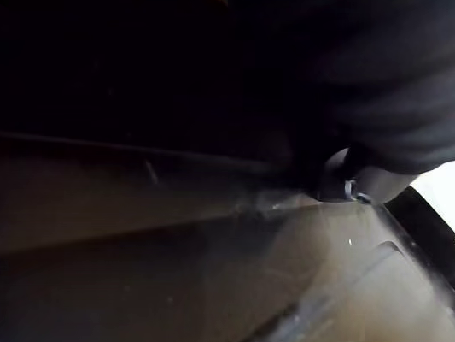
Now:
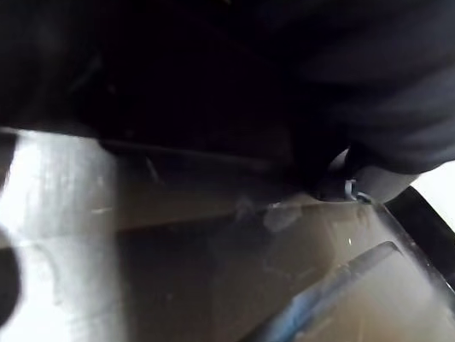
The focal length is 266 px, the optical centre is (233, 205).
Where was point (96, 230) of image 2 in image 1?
moved
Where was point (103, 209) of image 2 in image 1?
moved
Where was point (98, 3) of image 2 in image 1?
out of view
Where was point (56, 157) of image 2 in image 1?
moved
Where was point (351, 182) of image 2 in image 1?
on the gripper
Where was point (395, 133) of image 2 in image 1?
on the gripper
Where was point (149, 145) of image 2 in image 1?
moved
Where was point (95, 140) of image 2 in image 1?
moved
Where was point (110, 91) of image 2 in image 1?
on the gripper
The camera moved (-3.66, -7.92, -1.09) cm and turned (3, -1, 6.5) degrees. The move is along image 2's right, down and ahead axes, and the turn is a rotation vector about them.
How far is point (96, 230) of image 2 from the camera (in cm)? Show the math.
Same point in image 1: it moved, so can't triangulate
Depth ≈ 5.8 cm
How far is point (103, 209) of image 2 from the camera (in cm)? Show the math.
Same point in image 1: it moved, so can't triangulate
Depth ≈ 6.1 cm
